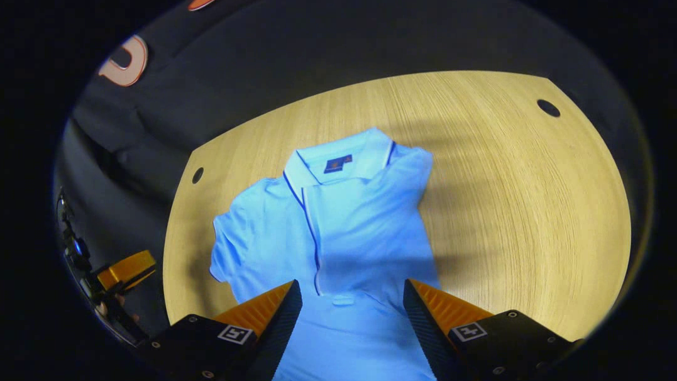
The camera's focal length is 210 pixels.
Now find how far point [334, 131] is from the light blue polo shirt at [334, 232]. Just about 192 millimetres.
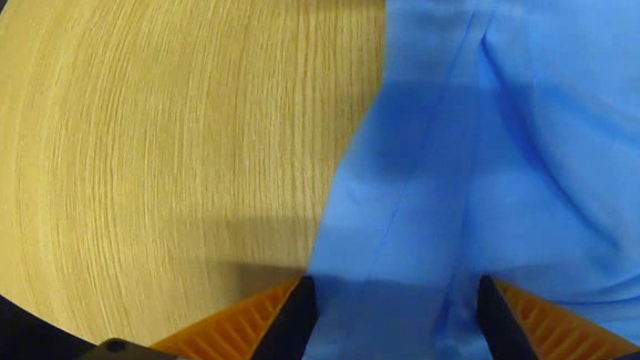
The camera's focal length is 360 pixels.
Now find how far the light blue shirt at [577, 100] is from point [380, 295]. Just about 135 millimetres.
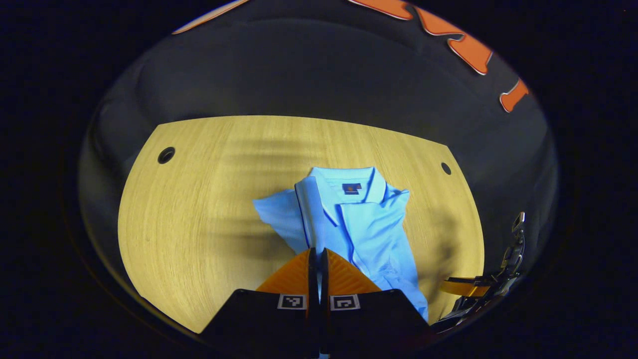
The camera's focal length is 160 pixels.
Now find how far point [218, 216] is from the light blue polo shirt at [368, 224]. Just about 276 millimetres.
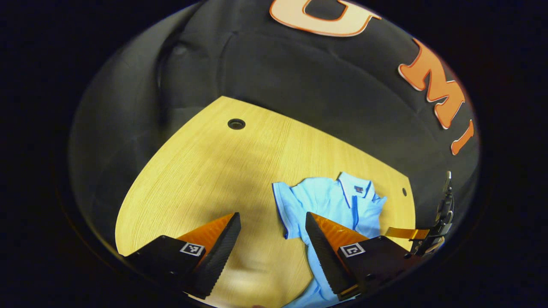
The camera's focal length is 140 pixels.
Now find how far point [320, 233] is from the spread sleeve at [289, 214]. Just about 184 millimetres.
